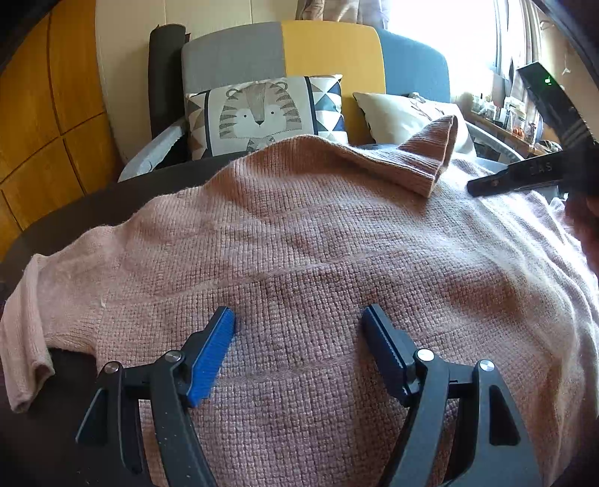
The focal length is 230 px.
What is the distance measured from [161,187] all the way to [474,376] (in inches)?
13.05

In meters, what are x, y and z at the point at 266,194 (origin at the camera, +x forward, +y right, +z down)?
(0.180, -0.023, -0.046)

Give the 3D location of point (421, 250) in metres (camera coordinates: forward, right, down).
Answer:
(0.132, 0.081, -0.001)

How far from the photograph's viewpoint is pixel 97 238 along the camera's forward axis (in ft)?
0.542

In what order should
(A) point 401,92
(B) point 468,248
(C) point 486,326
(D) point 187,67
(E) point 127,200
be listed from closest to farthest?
(C) point 486,326 < (B) point 468,248 < (E) point 127,200 < (D) point 187,67 < (A) point 401,92

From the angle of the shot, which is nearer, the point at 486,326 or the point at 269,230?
the point at 486,326

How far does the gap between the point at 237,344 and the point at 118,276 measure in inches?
4.57

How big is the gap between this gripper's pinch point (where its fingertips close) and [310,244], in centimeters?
4.2

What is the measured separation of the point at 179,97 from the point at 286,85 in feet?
1.370

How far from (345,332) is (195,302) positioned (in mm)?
84

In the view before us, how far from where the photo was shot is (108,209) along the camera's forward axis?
23.5 centimetres

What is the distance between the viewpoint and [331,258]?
0.134 m

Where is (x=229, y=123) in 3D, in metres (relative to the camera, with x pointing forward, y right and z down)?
(0.588, -0.192, -0.378)

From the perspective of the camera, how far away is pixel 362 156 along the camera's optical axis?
186 millimetres

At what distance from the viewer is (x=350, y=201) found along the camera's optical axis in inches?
6.61

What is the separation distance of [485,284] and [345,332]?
0.319ft

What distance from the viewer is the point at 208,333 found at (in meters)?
0.088

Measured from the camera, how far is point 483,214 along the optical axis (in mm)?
156

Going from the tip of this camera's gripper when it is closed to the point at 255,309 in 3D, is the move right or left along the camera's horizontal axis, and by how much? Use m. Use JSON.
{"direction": "left", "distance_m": 0.020}

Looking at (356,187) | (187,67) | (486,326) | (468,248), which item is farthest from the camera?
(187,67)

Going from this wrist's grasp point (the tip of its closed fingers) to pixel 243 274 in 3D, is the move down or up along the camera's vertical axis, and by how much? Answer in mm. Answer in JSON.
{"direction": "up", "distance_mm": 22}

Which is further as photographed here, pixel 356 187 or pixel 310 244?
pixel 356 187

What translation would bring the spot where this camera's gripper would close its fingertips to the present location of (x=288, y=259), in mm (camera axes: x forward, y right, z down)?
(6, -3, -30)

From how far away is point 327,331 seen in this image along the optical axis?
0.108 metres

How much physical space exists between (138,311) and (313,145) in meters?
0.195

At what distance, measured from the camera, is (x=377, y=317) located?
0.097 m
